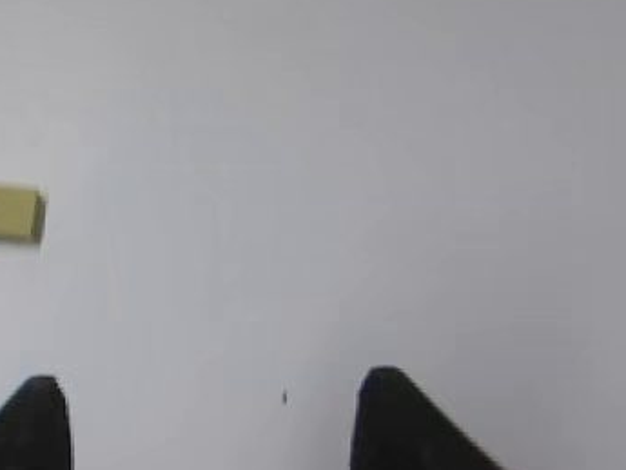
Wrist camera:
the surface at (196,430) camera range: 12.9 inches
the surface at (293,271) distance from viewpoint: 13.6 inches
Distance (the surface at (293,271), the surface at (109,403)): 3.4 inches
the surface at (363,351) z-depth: 13.5 inches
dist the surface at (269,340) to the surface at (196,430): 1.7 inches
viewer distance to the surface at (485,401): 13.7 inches
